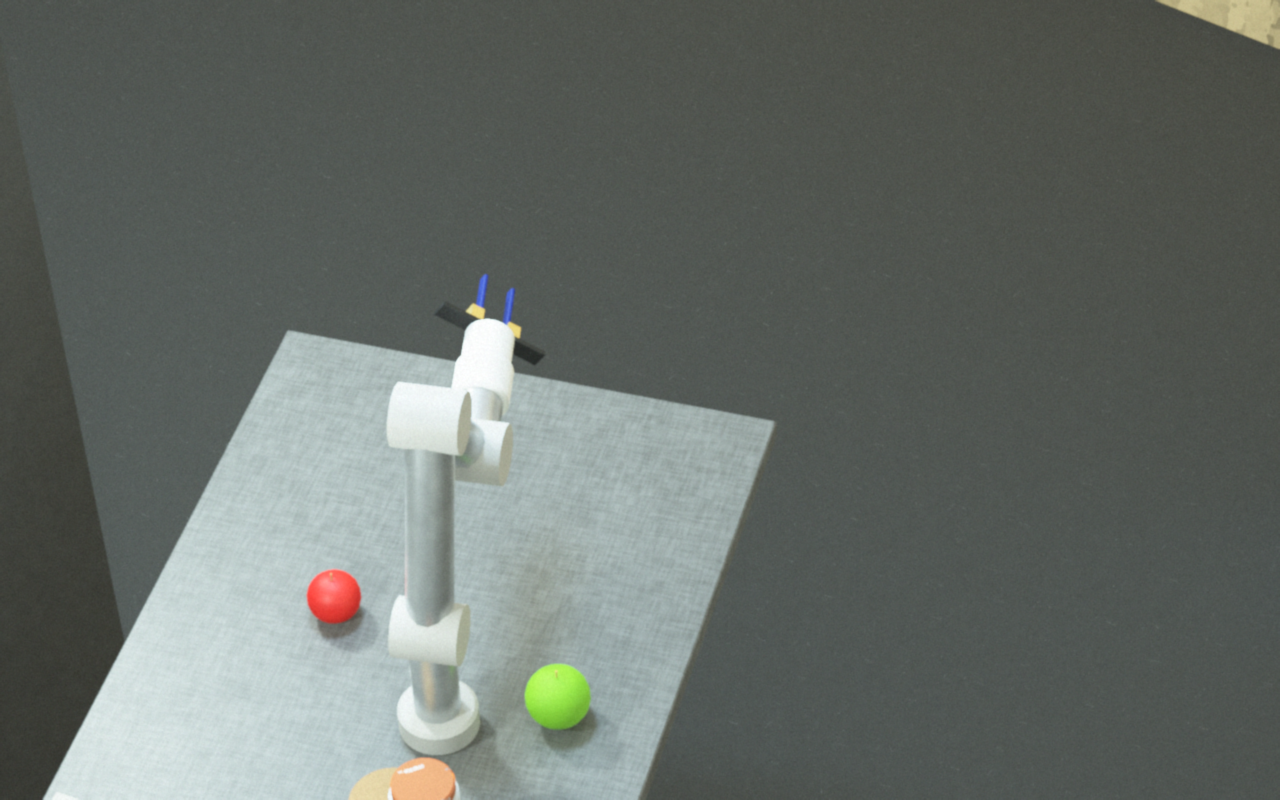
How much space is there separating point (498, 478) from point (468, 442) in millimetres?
65

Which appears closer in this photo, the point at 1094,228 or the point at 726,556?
the point at 726,556

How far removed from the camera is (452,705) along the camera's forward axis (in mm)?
3656

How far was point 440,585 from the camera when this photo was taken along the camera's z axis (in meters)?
3.540

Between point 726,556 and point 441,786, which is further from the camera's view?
point 726,556

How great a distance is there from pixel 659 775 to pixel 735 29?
168.0 cm

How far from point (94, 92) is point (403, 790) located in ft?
8.309

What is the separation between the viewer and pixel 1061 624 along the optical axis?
4.806 metres

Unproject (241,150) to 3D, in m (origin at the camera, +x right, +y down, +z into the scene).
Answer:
(-0.681, -0.426, 5.607)

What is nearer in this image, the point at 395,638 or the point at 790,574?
the point at 395,638

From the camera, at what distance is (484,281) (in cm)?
372.1

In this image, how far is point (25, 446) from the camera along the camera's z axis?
14.028 ft

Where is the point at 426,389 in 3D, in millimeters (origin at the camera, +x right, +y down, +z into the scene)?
(-225, -11, 3452)

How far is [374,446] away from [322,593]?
0.969ft

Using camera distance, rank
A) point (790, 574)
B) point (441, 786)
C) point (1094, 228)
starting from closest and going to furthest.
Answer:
point (441, 786) < point (790, 574) < point (1094, 228)

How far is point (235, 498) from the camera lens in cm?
396.9

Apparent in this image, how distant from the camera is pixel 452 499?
350.4 cm

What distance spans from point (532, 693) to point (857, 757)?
1.076m

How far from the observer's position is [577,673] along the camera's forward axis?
3682 mm

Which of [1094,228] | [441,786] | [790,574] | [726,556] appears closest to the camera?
[441,786]

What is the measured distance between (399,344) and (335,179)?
425mm

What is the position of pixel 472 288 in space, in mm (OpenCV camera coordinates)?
(-273, -182, 5348)

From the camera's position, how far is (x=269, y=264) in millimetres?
5401
